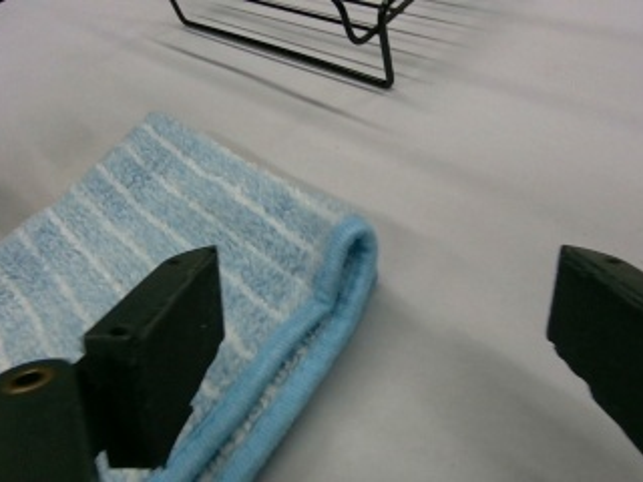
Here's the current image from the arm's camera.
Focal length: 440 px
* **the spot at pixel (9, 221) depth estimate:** 23.6 centimeters
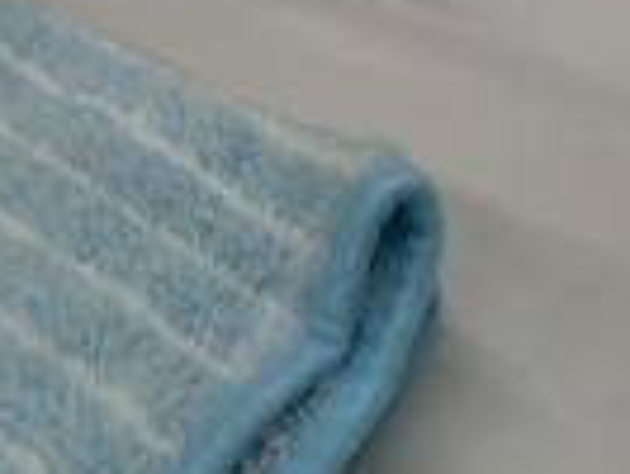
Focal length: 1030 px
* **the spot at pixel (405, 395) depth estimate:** 16.4 centimeters
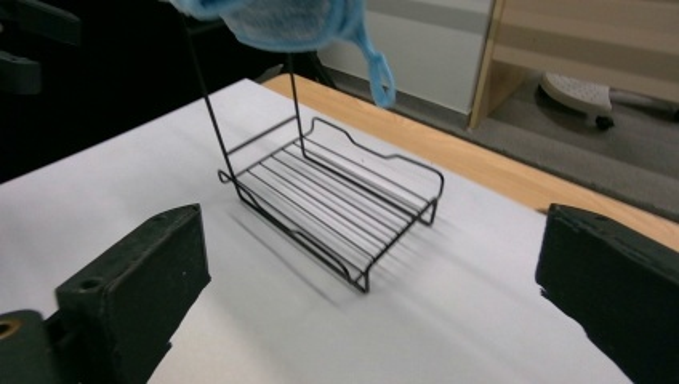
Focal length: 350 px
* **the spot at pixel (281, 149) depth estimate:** 47.6 centimeters
